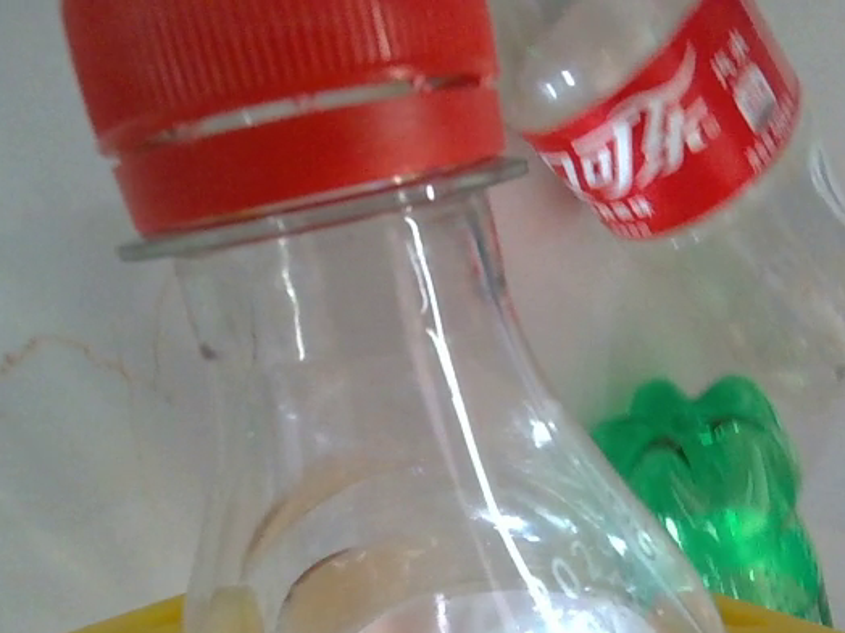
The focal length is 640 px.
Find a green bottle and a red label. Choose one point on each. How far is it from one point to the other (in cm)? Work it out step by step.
Green bottle: at (708, 459), depth ≈ 18.3 cm
Red label: at (708, 113), depth ≈ 14.3 cm
Difference in the image plane ≈ 8.5 cm
Depth difference = 18.3 - 14.3 = 4.0 cm
Straight-line distance = √(difference in the image plane² + depth difference²) = √(8.5² + 4.0²) = 9.4 cm
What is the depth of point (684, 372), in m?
0.24
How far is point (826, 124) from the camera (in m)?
0.26
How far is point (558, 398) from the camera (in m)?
0.21
